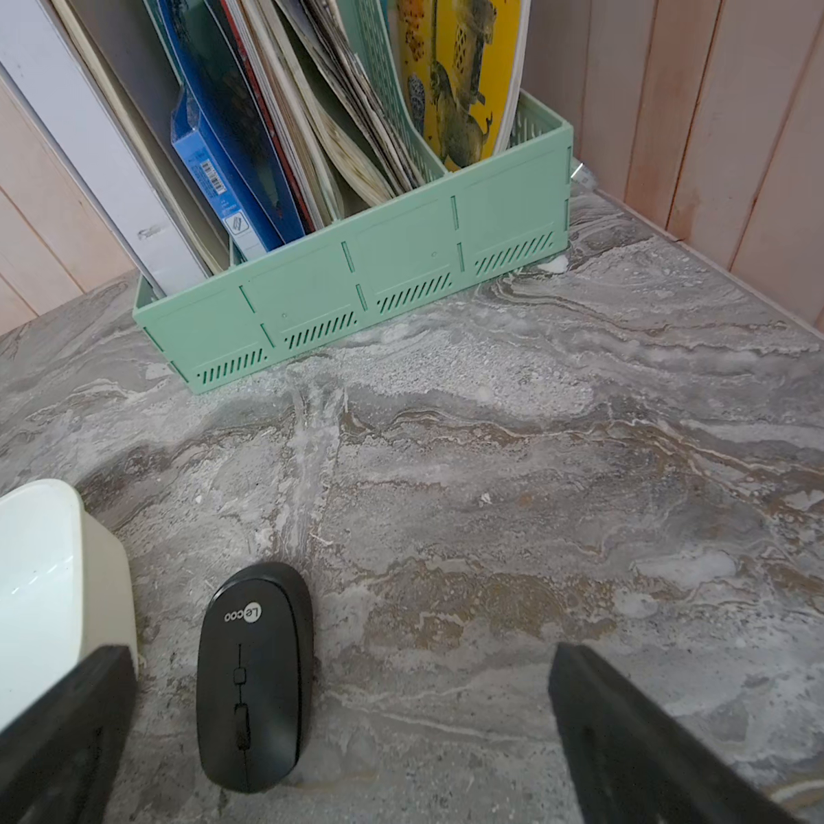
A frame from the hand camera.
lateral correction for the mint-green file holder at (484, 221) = right
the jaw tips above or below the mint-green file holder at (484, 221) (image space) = below
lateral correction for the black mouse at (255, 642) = left
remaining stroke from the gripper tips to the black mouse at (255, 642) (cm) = 9.5
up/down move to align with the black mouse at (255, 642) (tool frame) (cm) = down: 11.5
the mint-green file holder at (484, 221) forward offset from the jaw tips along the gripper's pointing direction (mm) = 294
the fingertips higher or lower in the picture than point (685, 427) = lower
